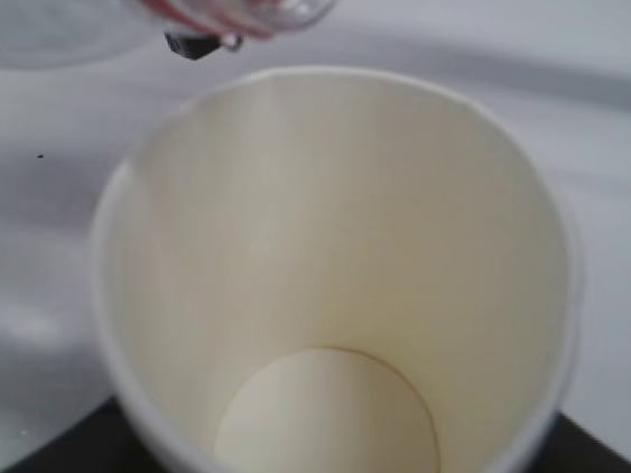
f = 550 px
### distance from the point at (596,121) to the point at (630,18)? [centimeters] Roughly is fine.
Roughly 15 centimeters

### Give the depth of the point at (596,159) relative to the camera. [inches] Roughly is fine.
Roughly 12 inches

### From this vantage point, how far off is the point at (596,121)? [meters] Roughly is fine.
Roughly 0.32 meters

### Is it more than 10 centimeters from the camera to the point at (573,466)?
Nope

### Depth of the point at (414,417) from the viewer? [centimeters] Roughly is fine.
Roughly 14 centimeters

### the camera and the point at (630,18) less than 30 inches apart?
Yep

